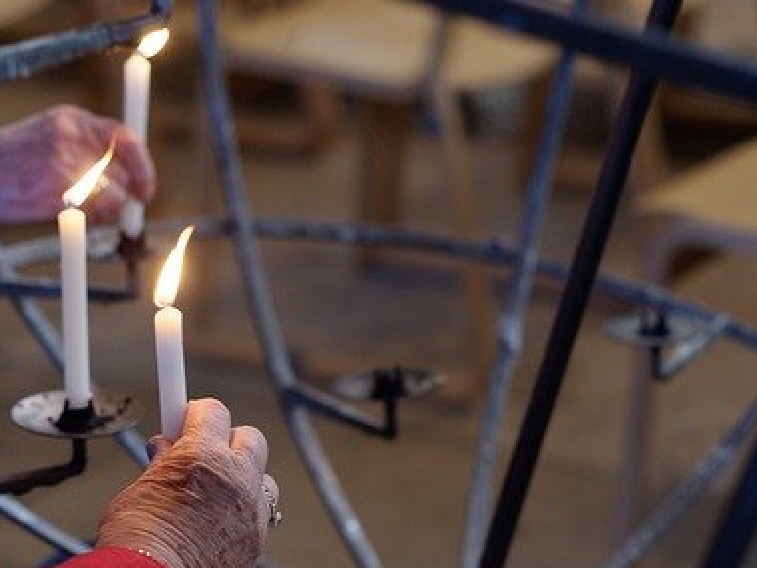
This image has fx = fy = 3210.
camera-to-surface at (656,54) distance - 1.4 meters
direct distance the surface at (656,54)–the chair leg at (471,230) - 2.7 meters
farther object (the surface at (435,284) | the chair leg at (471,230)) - The surface at (435,284)
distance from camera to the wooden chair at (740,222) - 3.3 meters
